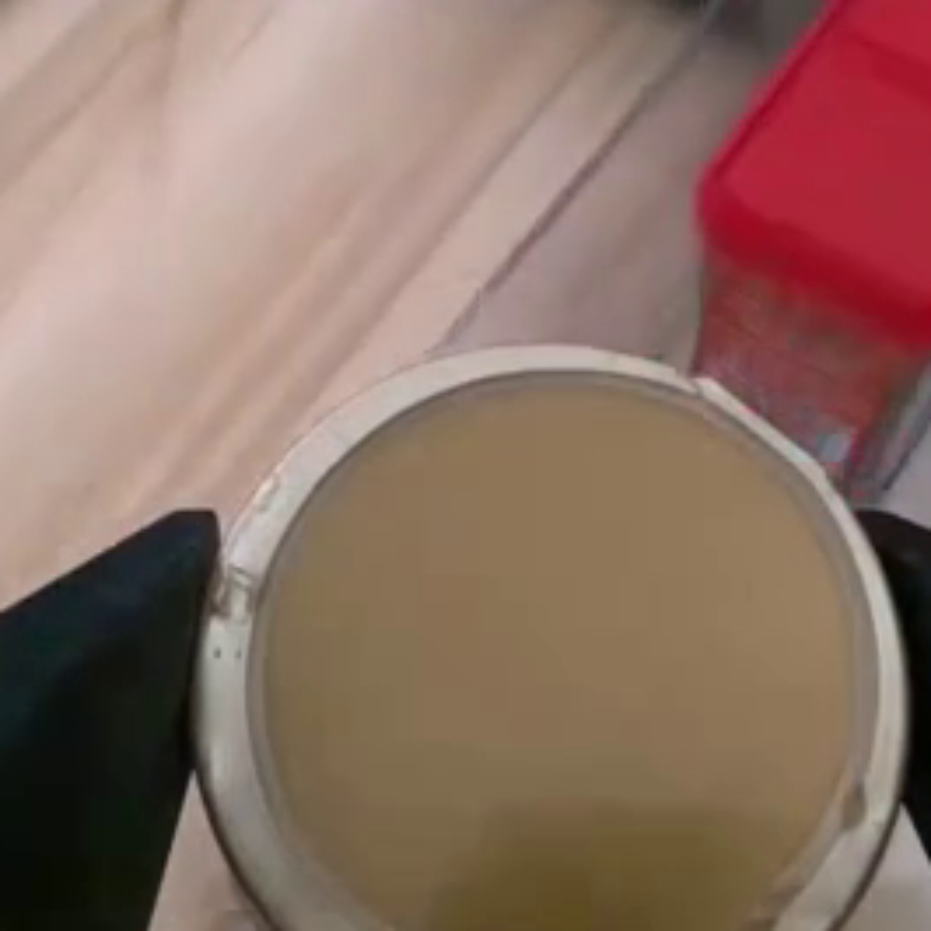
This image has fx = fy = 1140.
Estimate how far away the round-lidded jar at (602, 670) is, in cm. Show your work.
Physical span ≈ 5.7 cm
Edge pixels: (197, 670), (904, 670)
Span in the image = 904 − 197 = 707 px
Depth = focal length × physical span ÷ span in the image = 1140 × 5.7 ÷ 707 = 9.2 cm
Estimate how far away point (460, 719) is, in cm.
9.1
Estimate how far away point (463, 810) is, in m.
0.088
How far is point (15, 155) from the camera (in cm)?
31.4
